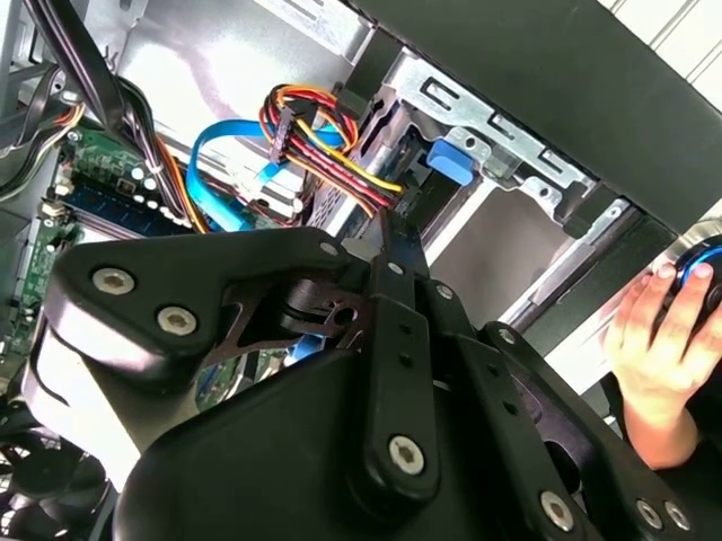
depth at the point at [405, 72] = 13.0 centimeters
lens-to-point at [95, 487] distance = 33.5 centimeters
the point at [97, 182] camera depth = 30.2 centimeters
range to the point at [27, 496] = 30.9 centimeters
the point at [97, 182] to the point at [27, 496] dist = 22.5 centimeters
the point at [449, 428] depth estimate = 8.6 centimeters
